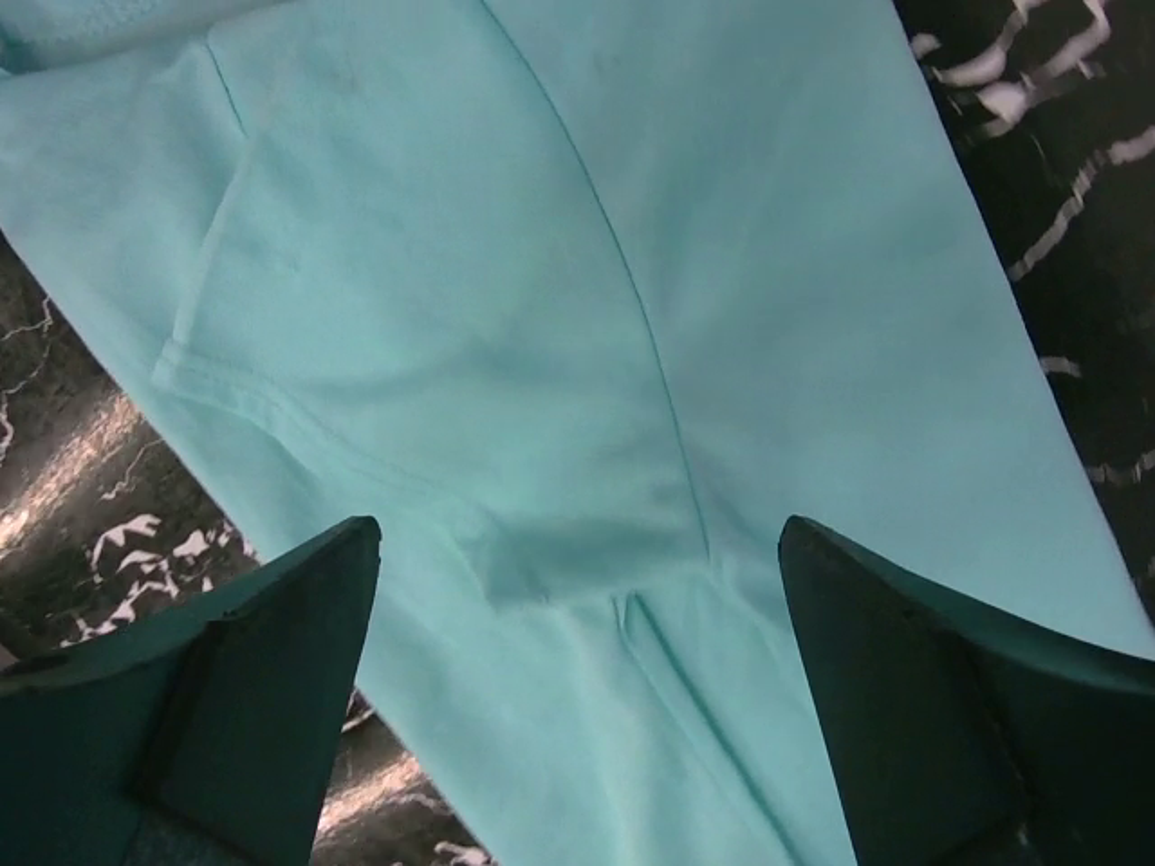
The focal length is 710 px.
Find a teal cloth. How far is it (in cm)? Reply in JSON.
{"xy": [587, 289], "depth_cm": 18.2}
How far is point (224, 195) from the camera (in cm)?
18.9
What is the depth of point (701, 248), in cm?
17.6
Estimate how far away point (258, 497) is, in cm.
22.3
